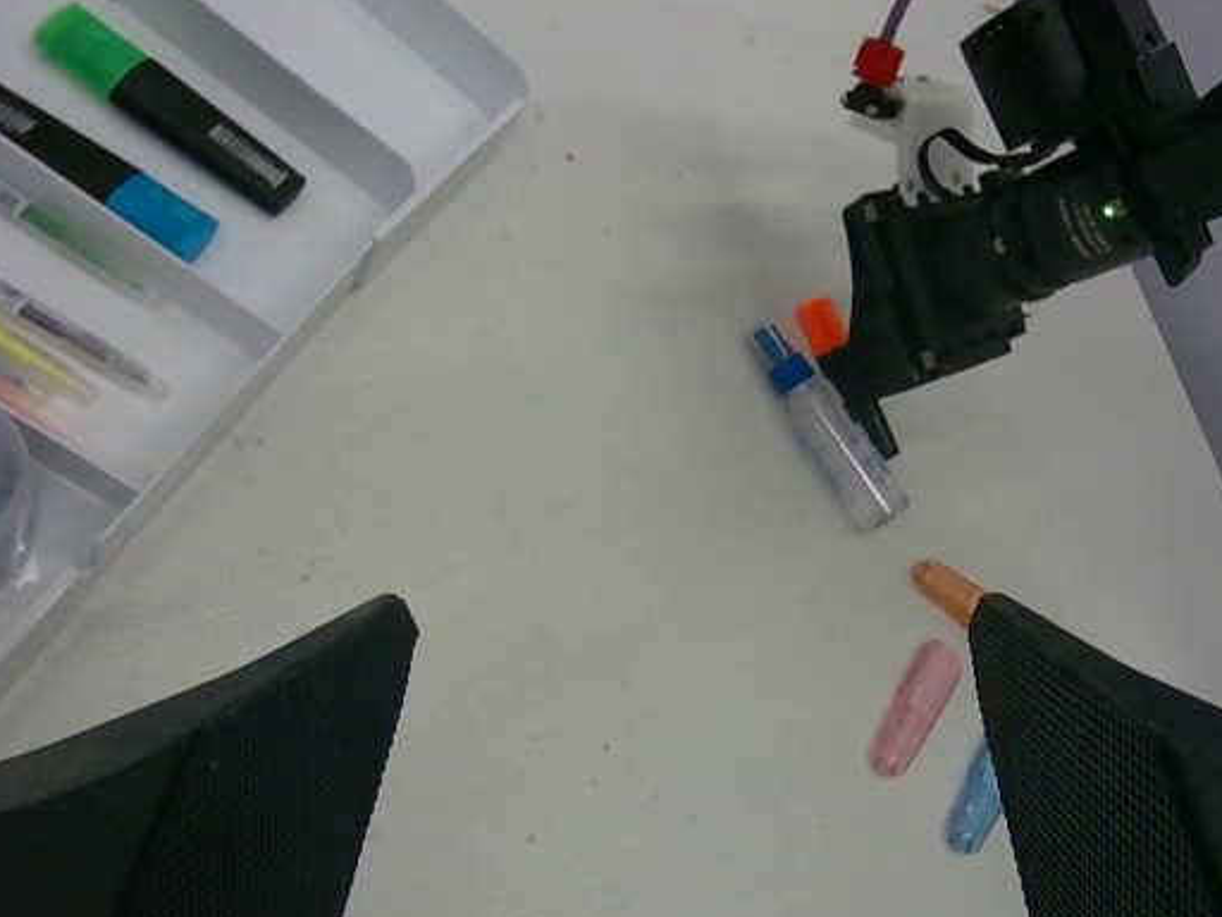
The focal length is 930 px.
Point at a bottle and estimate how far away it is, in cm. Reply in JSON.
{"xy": [850, 464], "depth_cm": 51.9}
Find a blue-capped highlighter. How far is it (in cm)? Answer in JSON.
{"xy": [182, 228], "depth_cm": 36.7}
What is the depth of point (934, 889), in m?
0.482
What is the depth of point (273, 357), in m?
0.355
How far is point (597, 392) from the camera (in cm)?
46.9
